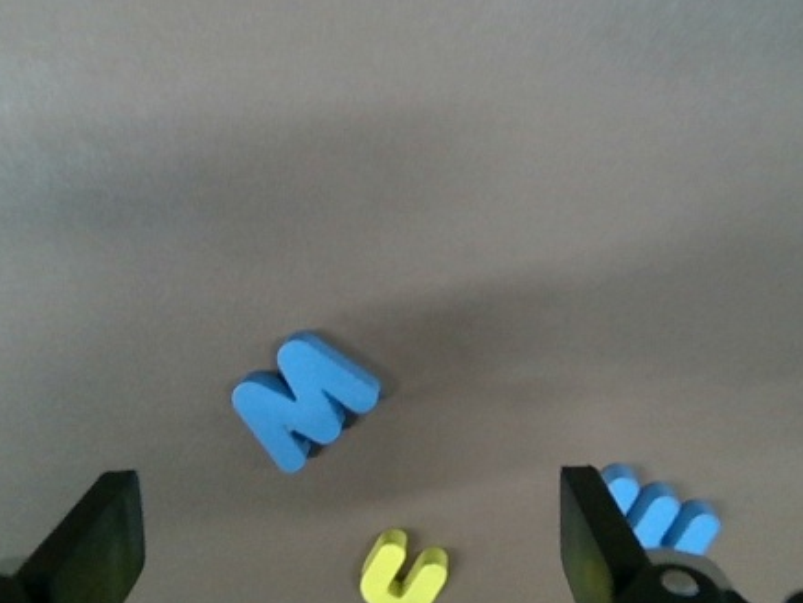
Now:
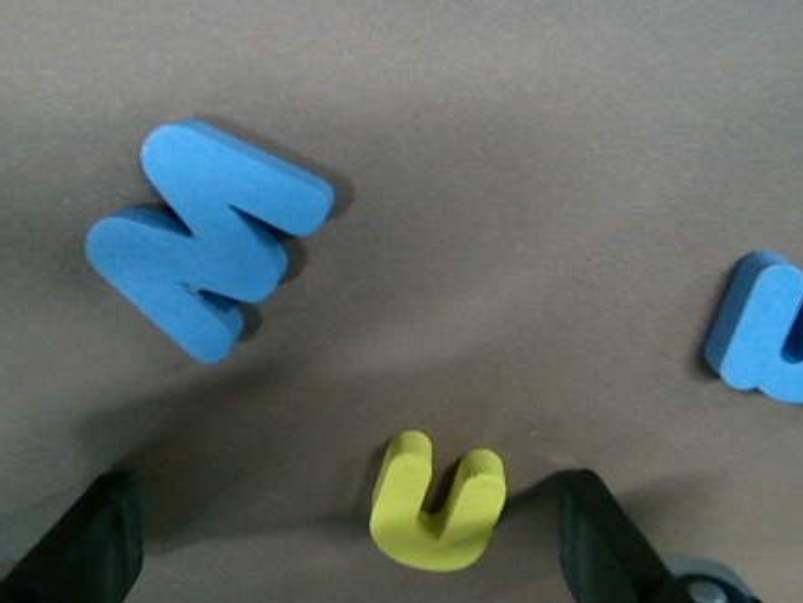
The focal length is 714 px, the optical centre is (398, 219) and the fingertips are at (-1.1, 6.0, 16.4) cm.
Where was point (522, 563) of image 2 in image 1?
out of view
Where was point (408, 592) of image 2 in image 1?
out of view
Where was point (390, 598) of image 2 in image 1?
out of view
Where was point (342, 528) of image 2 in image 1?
[342, 581]
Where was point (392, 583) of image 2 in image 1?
out of view
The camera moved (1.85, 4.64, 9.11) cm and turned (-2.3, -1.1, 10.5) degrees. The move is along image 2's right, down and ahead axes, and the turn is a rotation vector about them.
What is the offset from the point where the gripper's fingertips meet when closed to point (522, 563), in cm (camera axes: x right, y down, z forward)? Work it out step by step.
Match in image 1: out of view, so can't triangulate
Estimated depth ≈ 14.5 cm
Right of the camera = (x - centre x) × depth / focal length = (522 - 398) × 14.5 / 714 = 2.5 cm
Down from the camera = (y - centre y) × depth / focal length = (563 - 219) × 14.5 / 714 = 7.0 cm
Offset = (right, down, depth) - fingertips = (2.5, 7.0, 14.5) - (-1.1, 6.0, 16.4) = (3.6, 1.0, -1.9) cm
Is that point where the fingertips would close? maybe
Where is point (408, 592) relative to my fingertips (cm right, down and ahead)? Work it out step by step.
Match in image 1: out of view, so can't triangulate
Estimated depth ≈ 14.8 cm
Right of the camera = (x - centre x) × depth / focal length = (408 - 398) × 14.8 / 714 = 0.2 cm
Down from the camera = (y - centre y) × depth / focal length = (592 - 219) × 14.8 / 714 = 7.7 cm
Offset = (right, down, depth) - fingertips = (0.2, 7.7, 14.8) - (-1.1, 6.0, 16.4) = (1.3, 1.7, -1.6) cm
Is that point where the fingertips would close? maybe
